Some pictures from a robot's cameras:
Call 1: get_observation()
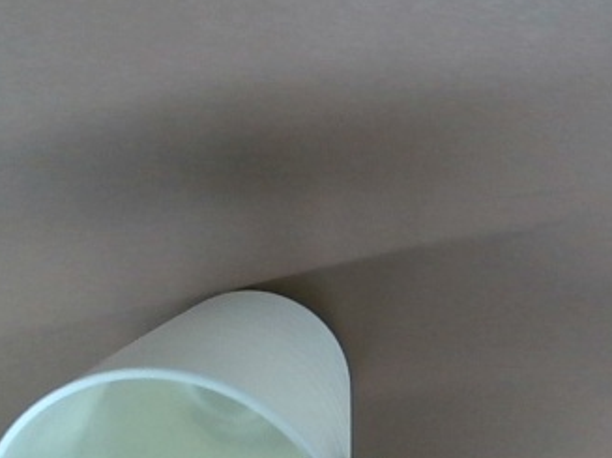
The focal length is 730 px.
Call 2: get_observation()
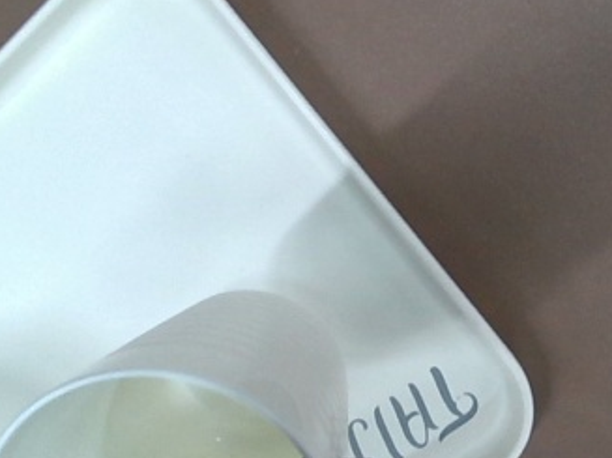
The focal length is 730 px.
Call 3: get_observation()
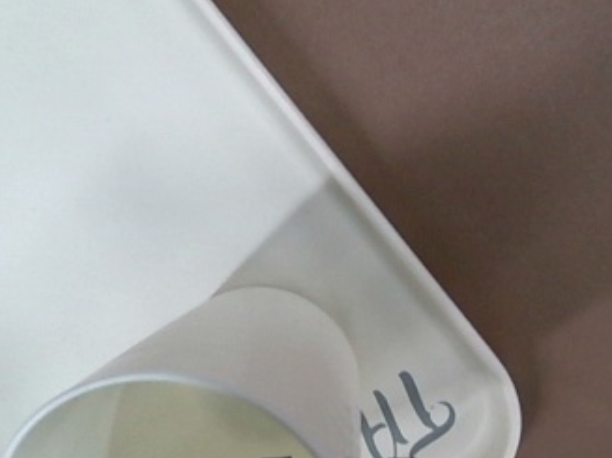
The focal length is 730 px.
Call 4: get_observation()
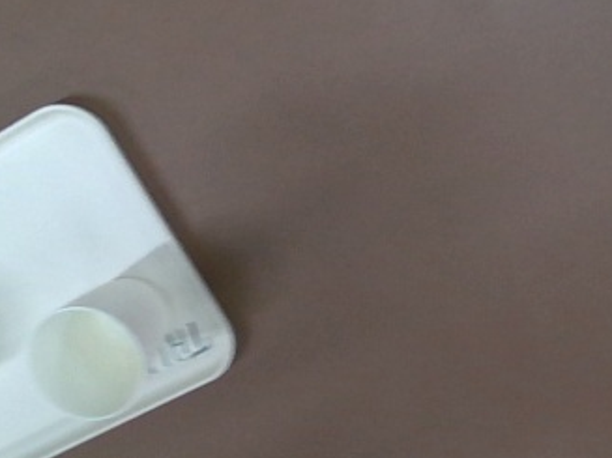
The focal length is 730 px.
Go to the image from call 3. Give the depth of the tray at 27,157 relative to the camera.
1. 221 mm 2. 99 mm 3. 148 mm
1.
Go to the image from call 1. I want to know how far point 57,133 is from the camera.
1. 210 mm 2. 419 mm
1.
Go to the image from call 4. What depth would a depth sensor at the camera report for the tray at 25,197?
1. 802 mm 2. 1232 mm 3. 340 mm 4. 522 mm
4.
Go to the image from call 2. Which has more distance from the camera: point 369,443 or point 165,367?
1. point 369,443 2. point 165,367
1.
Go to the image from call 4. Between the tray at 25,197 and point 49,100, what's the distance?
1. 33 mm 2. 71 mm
2.
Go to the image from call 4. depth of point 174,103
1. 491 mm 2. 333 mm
1.
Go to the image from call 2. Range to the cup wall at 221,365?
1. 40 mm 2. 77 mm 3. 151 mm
3.
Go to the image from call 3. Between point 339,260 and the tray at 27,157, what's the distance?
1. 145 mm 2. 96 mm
2.
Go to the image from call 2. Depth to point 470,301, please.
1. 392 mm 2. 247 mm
2.
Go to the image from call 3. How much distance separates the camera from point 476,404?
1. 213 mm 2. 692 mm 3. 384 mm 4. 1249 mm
1.
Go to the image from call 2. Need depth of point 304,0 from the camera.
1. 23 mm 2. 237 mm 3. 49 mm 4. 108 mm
2.
